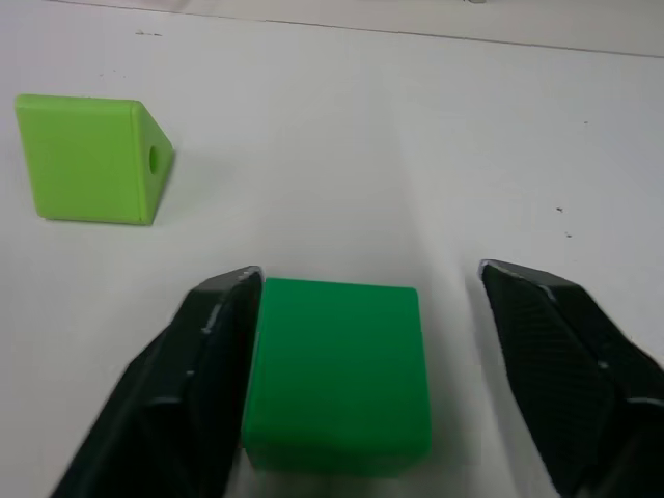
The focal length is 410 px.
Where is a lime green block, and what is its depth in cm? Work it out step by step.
Pixel: (98, 153)
Opposite edges: (89, 220), (96, 98)
Apparent size = sqrt((96 - 89)^2 + (220 - 98)^2) = 122 px
True size ≈ 3.3 cm
Distance from the camera = focal length * true size / apparent size = 410 * 3.3 / 122 = 11.1 cm
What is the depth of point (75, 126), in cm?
9.9
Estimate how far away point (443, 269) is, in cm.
11.9
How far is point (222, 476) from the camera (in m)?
0.07
